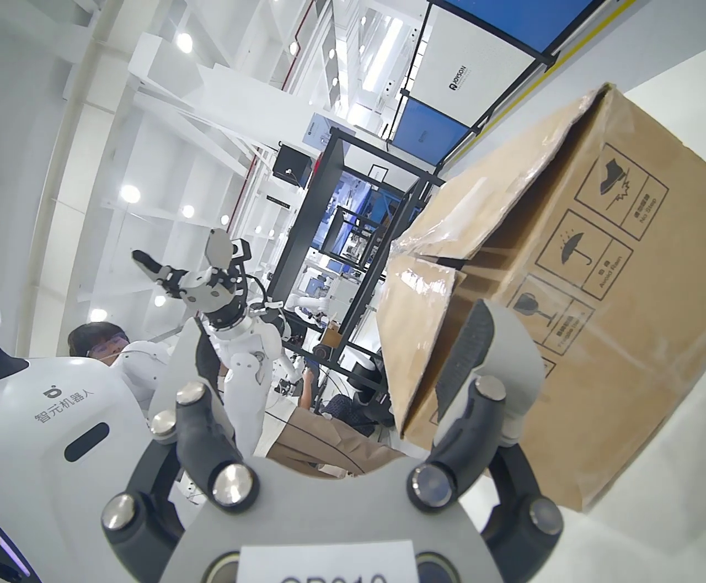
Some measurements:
Between the point at (433,72) and the point at (416,375), which is at greater depth? The point at (433,72)
Looking at this photo, what's the depth of the point at (490,96)? Around 272.9cm
I'd like to know the distance between the point at (490,96) and the point at (433,72). Around 67.7cm
Depth reading at the point at (368,403)? Around 166.1cm
Distance of the point at (611,282) from camera < 7cm? No
Which sits in front relative to the camera, the point at (491,170) or the point at (566,440)? The point at (566,440)
Say how far the point at (566,440) is from the point at (611,282). Around 10.7cm
